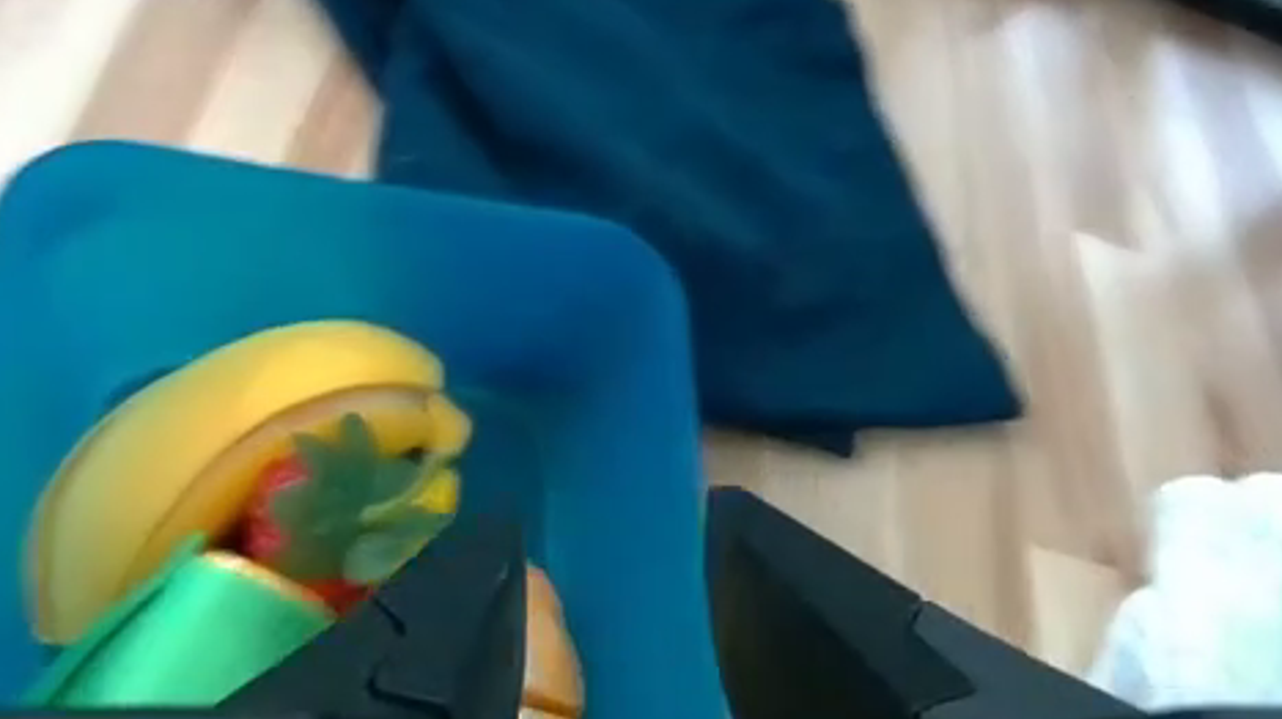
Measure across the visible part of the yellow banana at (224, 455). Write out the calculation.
True size ≈ 8.9 cm
Opposite edges: (31, 549), (431, 355)
Size in the image = √((431 - 31)² + (549 - 355)²) = 445 px
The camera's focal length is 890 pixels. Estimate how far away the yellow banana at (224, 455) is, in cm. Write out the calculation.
Depth = focal length · true size / size in the image = 890 · 8.9 / 445 = 17.8 cm
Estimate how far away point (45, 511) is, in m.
0.168
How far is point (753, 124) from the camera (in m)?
0.313
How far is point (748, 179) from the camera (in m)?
0.293
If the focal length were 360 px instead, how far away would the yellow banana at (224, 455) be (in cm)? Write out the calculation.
Depth = focal length · true size / size in the image = 360 · 8.9 / 445 = 7.2 cm
